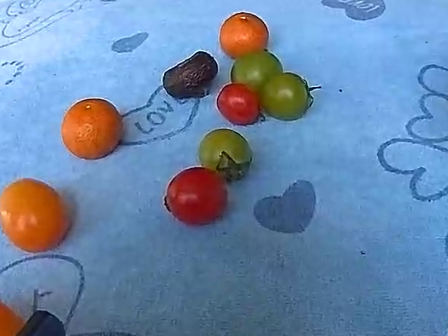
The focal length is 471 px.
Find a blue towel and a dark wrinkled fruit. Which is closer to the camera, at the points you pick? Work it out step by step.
Blue towel: pixel (297, 310), depth ≈ 19.7 cm
Dark wrinkled fruit: pixel (190, 75), depth ≈ 31.2 cm
Compare the depths: 19.7 < 31.2
Answer: blue towel
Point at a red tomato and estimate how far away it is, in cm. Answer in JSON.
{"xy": [195, 195], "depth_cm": 22.8}
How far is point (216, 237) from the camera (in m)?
0.232
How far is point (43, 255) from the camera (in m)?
0.231
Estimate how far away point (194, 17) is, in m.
0.439
